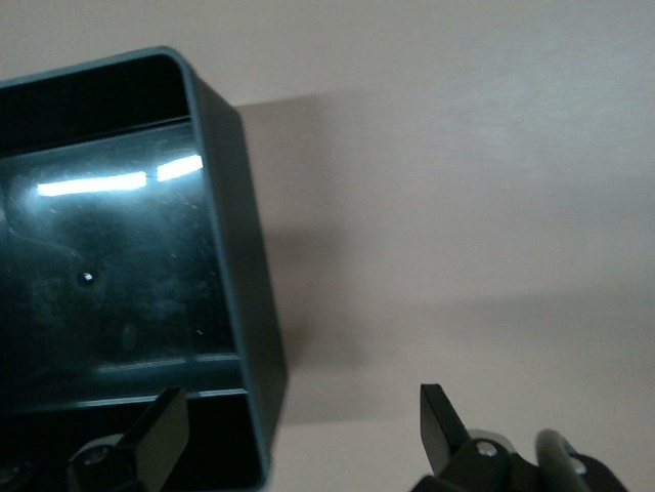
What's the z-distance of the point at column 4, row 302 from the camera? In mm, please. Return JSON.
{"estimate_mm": 332}
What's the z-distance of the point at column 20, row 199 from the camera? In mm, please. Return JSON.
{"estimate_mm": 317}
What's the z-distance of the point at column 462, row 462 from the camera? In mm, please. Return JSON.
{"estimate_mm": 98}
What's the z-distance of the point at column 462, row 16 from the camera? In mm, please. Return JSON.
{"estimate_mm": 261}
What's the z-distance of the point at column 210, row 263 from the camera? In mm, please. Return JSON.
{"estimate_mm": 306}
